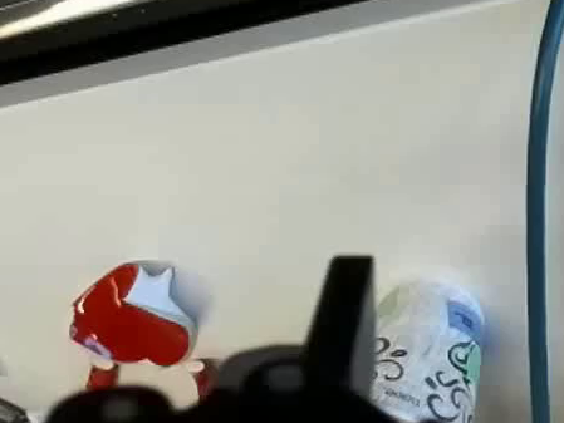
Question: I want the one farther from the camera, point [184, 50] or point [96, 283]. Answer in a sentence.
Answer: Of point [184, 50] and point [96, 283], the camera is farther from point [96, 283].

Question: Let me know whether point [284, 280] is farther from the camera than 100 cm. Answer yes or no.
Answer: No

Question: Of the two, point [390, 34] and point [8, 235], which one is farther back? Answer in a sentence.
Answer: Checking point [390, 34] against point [8, 235], the farther from the camera turns out to be point [8, 235].

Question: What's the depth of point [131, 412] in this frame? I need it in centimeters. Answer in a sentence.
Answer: The distance from the camera to point [131, 412] is 11.1 cm.

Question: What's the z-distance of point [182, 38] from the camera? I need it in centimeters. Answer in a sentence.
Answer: The distance from the camera to point [182, 38] is 53.1 cm.

